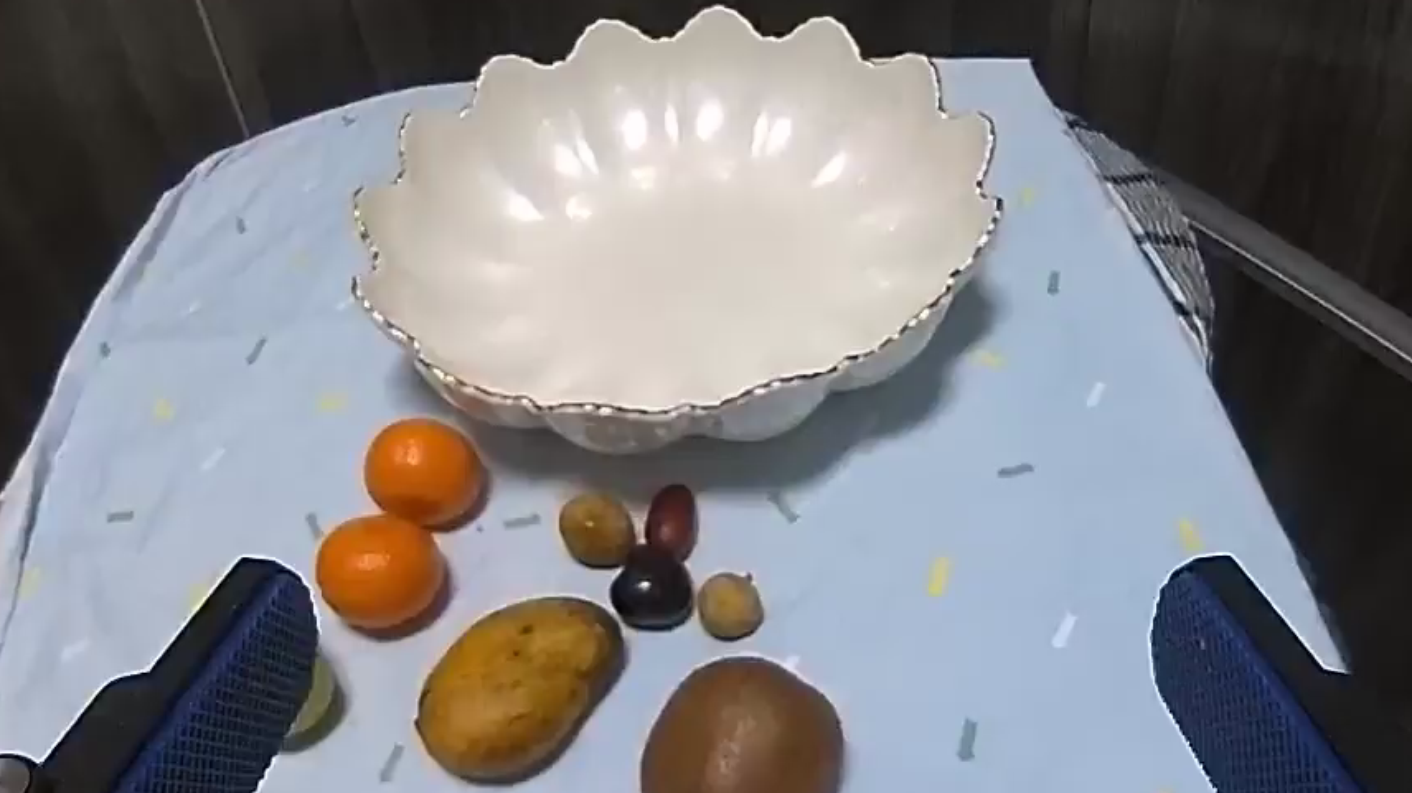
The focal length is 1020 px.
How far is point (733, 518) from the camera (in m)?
0.373
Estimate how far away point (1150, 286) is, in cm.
43.3
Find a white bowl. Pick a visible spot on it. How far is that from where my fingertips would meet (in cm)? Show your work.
Where the fingertips would meet: pixel (739, 547), depth ≈ 12.9 cm
White bowl: pixel (703, 229), depth ≈ 49.9 cm
Ahead = object depth - fingertip depth = 49.9 - 12.9 = 37.0 cm
Right of the fingertips ≈ -1.5 cm
Down from the fingertips ≈ -5.5 cm
Distance = sqrt(ahead^2 + right^2 + down^2) = sqrt(37.0^2 + (-1.5)^2 + (-5.5)^2) = 37.4 cm
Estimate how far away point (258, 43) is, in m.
0.663
